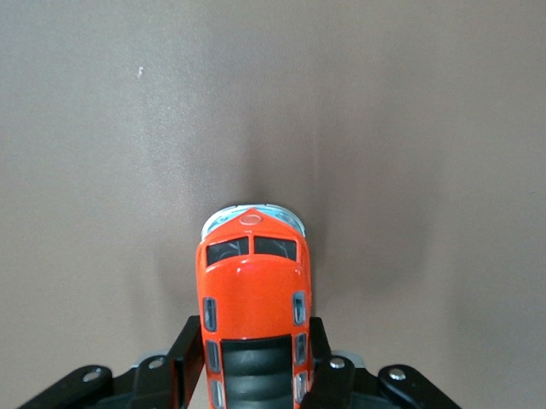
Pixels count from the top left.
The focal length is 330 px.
Compare the depth of the surface at (444,122) and the surface at (532,375); which is closer to the camera?
Answer: Going with the surface at (444,122).
how far away is the surface at (37,121) from the surface at (532,375)
Answer: Looks like 0.31 metres.
Guess how far the surface at (323,66) is from the lens.
Answer: The surface at (323,66) sits about 0.16 metres away.
